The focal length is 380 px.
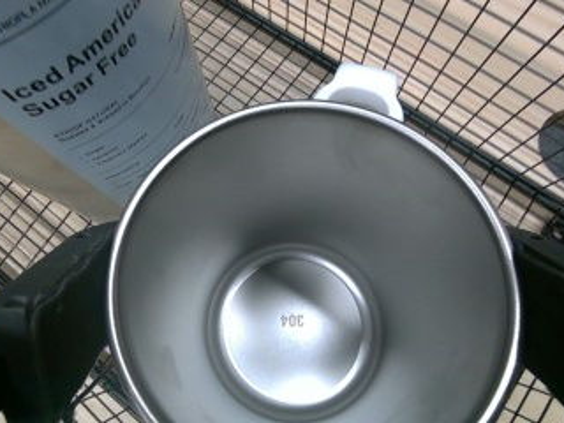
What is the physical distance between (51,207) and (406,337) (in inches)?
7.70

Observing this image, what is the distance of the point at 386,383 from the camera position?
0.098 metres

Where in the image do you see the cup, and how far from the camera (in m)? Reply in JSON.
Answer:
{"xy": [291, 318], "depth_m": 0.110}

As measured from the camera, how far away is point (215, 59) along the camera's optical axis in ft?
0.758

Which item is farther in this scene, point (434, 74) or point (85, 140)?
point (434, 74)

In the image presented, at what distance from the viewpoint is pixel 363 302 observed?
10.9 centimetres

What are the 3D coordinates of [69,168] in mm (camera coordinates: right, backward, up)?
(-65, -114, 13)

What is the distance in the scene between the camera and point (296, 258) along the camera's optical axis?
11.5cm

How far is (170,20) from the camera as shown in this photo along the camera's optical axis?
10.9 centimetres

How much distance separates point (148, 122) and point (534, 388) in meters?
0.205

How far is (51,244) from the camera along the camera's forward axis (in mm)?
201

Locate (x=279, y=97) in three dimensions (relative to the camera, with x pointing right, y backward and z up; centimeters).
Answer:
(-0.2, -22.4, 6.6)

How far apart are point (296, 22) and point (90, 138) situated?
0.177 m

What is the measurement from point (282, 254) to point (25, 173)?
83 mm

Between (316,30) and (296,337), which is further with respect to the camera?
(316,30)

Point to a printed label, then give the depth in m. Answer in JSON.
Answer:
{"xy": [73, 90], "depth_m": 0.088}

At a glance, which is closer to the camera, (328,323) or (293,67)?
(328,323)

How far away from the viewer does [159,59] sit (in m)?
0.108

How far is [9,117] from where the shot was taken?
0.282 feet
